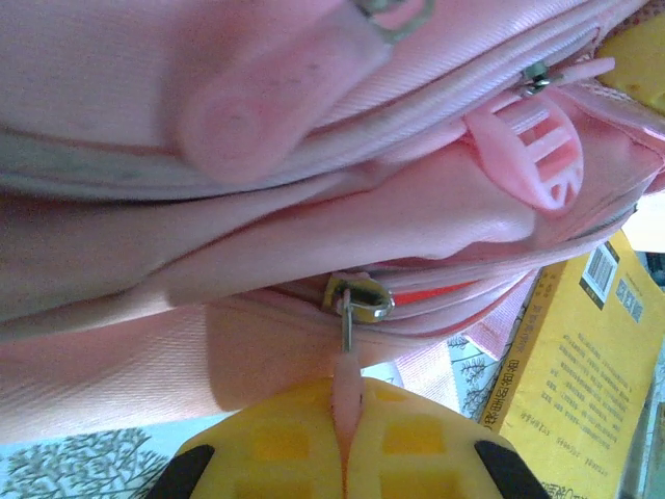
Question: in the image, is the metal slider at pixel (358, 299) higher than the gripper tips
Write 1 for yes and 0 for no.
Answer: 1

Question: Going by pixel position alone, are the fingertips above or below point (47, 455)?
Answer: above

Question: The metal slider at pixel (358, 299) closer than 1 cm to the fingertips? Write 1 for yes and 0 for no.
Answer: 0

